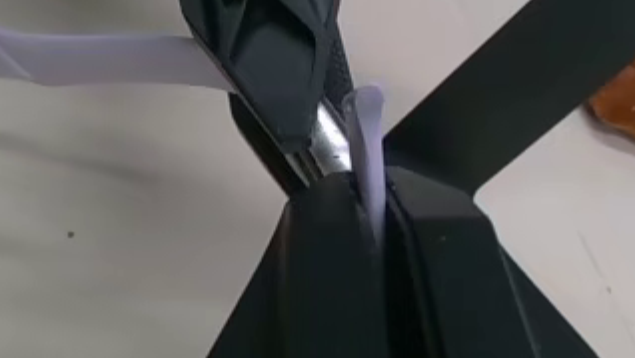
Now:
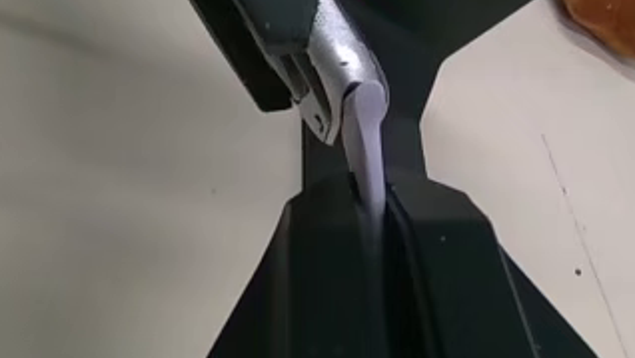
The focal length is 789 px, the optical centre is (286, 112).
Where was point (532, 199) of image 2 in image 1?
[578, 300]
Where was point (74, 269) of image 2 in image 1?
out of view
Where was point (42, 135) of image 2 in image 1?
[151, 295]
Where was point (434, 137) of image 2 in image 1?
hidden
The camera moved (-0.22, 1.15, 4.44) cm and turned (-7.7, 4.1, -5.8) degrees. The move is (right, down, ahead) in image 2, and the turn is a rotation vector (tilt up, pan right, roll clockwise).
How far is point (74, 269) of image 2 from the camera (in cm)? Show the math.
Match in image 1: out of view, so can't triangulate
Estimated depth ≈ 16.3 cm
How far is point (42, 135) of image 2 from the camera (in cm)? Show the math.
Match in image 1: (151, 295)
Lens distortion: small
Corrected for the turn = (151, 295) rotated by (7.7, -4.1, 5.8) degrees = (83, 171)
Parallax in x = 83 − 42 = 41 px
Pixels from centre = 83 − 286 = -203 px
Depth = (focal length × move right − pixels from centre × move ahead) ÷ parallax = (789 × (-0.22) − (-203) × 4.44) ÷ 41 = (-173.58 − (-901.32)) ÷ 41 = 727.74 ÷ 41 = 17.7 cm
